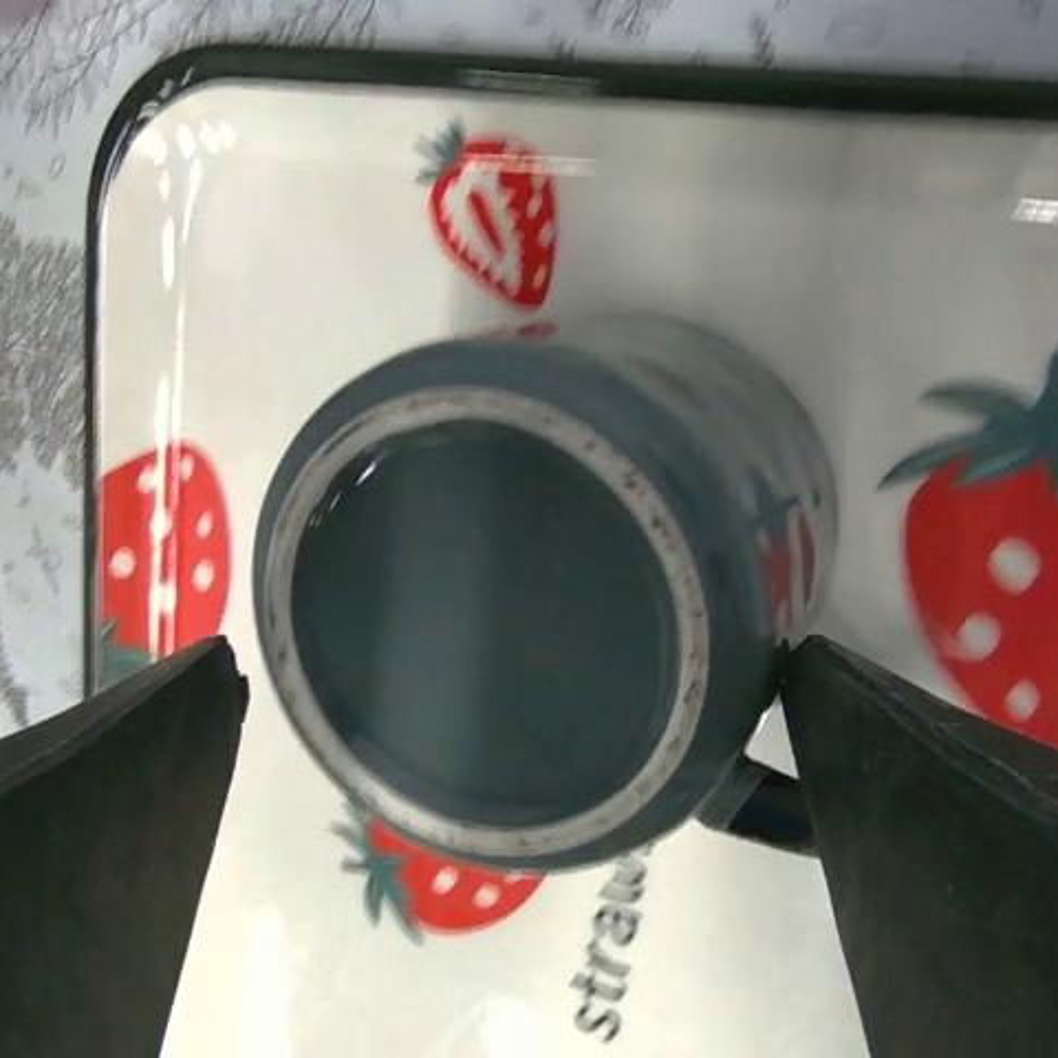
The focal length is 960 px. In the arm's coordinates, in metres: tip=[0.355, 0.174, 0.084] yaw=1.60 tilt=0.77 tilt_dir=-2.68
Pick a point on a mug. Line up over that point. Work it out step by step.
Mug: pixel (549, 534)
Going straight down, the gripper lands at: (510, 657)
Gap right in the picture ≈ 0.011 m
Gap up in the picture ≈ 0.022 m
Picture right, in the arm's axes = (cos(yaw), sin(yaw)) = (cos(1.60), sin(1.60)) = (-0.029, 1.000)
Picture up, in the arm's axes = (-sin(yaw), cos(yaw)) = (-1.000, -0.029)
Move = gap right * picture right + gap up * picture up = 0.011 * (-0.029, 1.000) + 0.022 * (-1.000, -0.029) = (-0.022, 0.010) m
New position = tip + move = (0.355, 0.174) + (-0.022, 0.010) = (0.333, 0.184) m
Distance to move = sqrt((-0.022)^2 + 0.010^2) = 0.024 m
Lined up before the move (within 0.02 m)? 0.024 >= 0.02, so no
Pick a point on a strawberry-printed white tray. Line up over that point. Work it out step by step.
Strawberry-printed white tray: pixel (1023, 265)
Going straight down, the gripper lands at: (510, 657)
Gap right in the picture ≈ 0.073 m
Gap up in the picture ≈ 0.063 m
Picture right, in the arm's axes = (cos(yaw), sin(yaw)) = (cos(1.60), sin(1.60)) = (-0.029, 1.000)
Picture up, in the arm's axes = (-sin(yaw), cos(yaw)) = (-1.000, -0.029)
Move = gap right * picture right + gap up * picture up = 0.073 * (-0.029, 1.000) + 0.063 * (-1.000, -0.029) = (-0.065, 0.071) m
New position = tip + move = (0.355, 0.174) + (-0.065, 0.071) = (0.290, 0.245) m
Distance to move = sqrt((-0.065)^2 + 0.071^2) = 0.096 m
Lined up before the move (within 0.02 m)? 0.096 >= 0.02, so no
